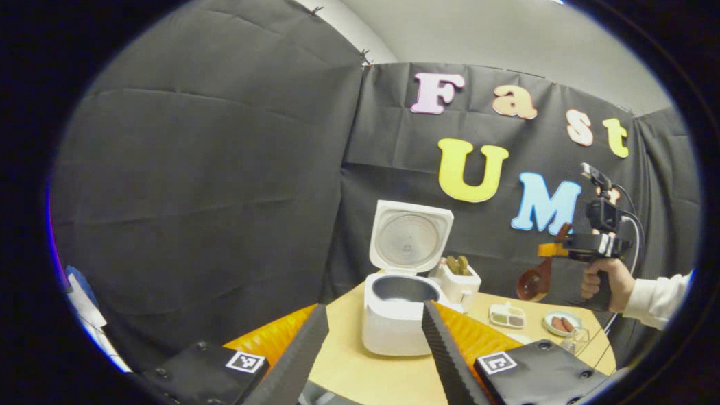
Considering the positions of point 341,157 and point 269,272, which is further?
point 341,157

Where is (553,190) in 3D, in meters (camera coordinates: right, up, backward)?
(1.019, 0.093, -0.819)

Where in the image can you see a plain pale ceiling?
[485,25]

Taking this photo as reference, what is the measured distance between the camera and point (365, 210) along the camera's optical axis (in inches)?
50.45

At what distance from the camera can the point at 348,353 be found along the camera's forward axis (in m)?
0.499

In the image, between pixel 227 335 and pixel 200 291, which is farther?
pixel 227 335

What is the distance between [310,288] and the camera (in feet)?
4.009

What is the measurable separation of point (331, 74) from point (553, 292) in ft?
6.362

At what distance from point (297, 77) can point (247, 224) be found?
82.3 cm

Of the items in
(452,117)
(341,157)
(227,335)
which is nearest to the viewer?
(227,335)

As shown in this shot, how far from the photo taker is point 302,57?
0.864 metres

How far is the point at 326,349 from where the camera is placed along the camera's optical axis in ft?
1.656

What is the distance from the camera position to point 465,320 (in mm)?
98

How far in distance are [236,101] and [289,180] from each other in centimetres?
50.0

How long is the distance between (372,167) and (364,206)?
0.265m

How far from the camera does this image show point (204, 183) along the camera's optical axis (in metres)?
0.654

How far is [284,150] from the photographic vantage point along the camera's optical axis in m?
0.960

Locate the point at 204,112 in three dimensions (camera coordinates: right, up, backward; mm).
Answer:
(-564, 375, -574)
